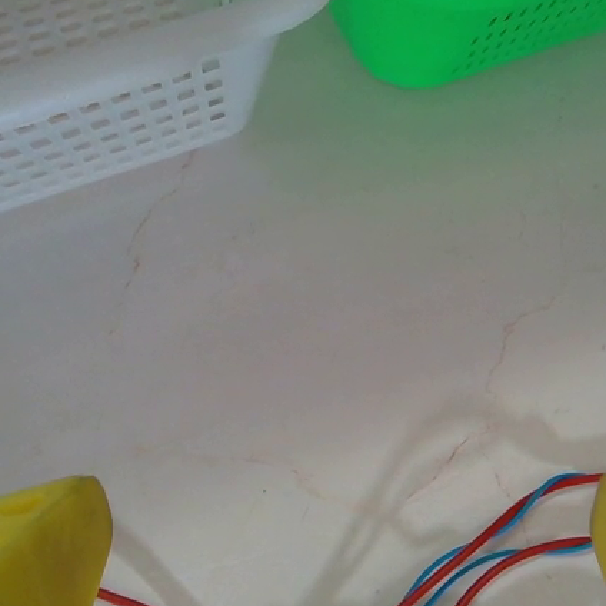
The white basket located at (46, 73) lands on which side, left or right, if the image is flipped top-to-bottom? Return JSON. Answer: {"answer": "left"}
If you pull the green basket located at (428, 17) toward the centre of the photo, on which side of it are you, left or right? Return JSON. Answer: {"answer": "left"}
